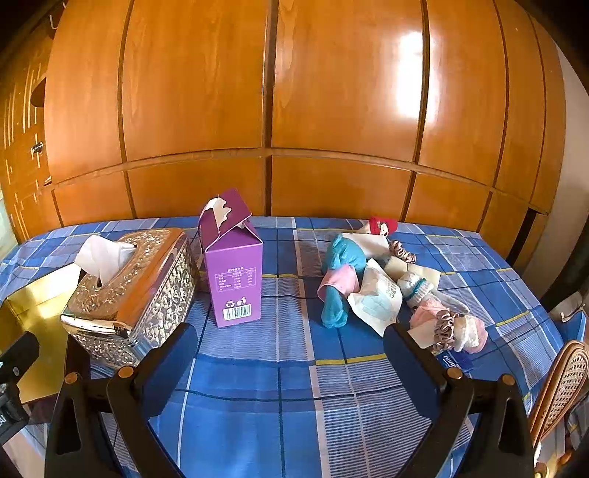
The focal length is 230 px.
- distance camera point [468, 288]
[cm] Format: JSON
- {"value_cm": 35.8}
- Next: point [448, 289] or point [317, 177], which is closer to the camera? Format: JSON
- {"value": "point [448, 289]"}
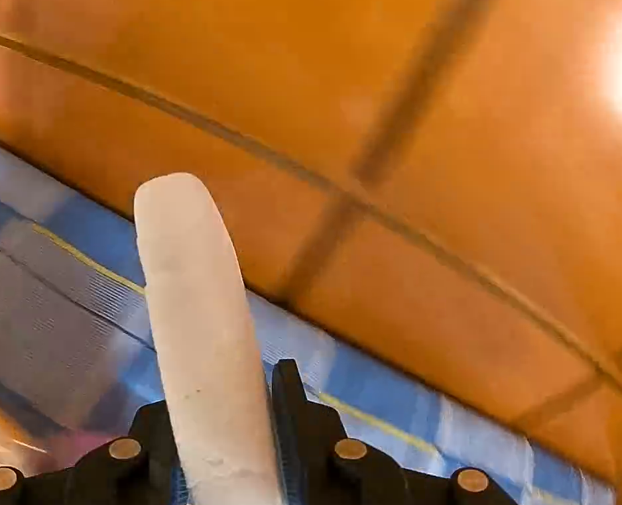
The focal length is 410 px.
- distance camera point [392, 490]
[cm] Format: JSON
- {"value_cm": 6.6}
- Next: point [567, 230] or point [357, 340], which is closer to the camera? Format: JSON
- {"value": "point [567, 230]"}
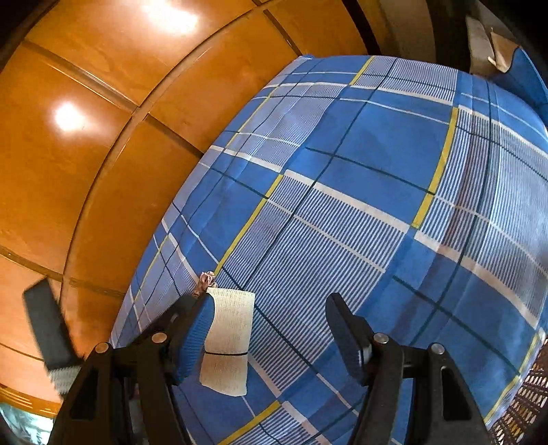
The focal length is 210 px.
- distance camera point [170, 289]
[cm] Format: JSON
- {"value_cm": 29.1}
- Next: point [375, 285] or point [410, 106], which is closer to the camera? Format: JSON
- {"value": "point [375, 285]"}
